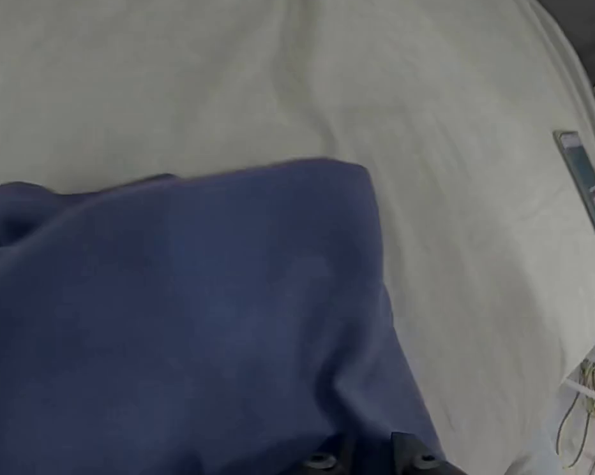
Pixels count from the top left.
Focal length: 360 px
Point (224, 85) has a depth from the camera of 17 cm.
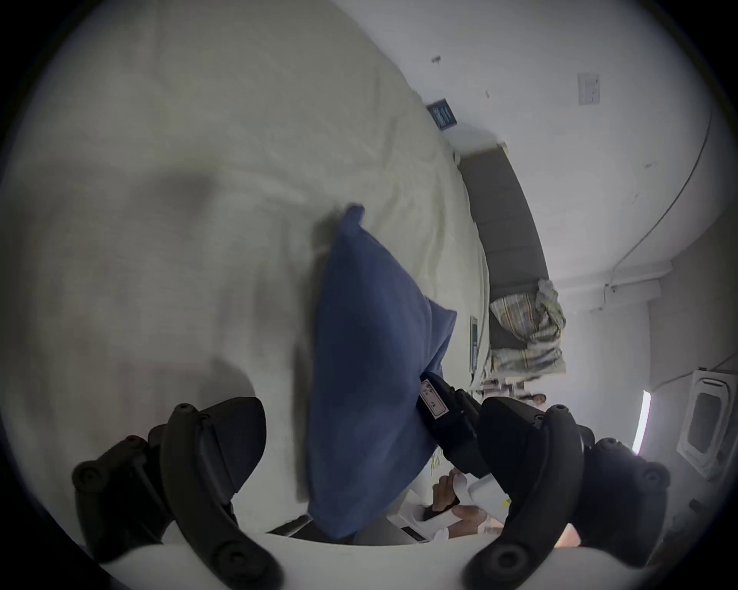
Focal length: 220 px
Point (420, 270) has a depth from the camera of 30 cm.
